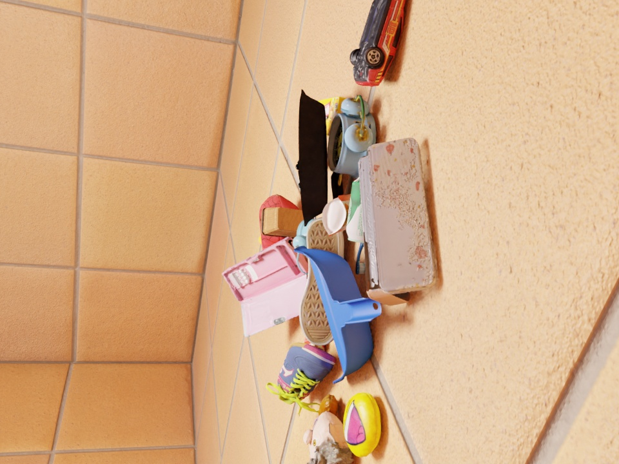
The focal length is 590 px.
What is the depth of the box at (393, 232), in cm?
82.2
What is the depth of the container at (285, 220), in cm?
131.4
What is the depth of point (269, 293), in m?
1.325
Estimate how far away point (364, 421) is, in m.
0.875
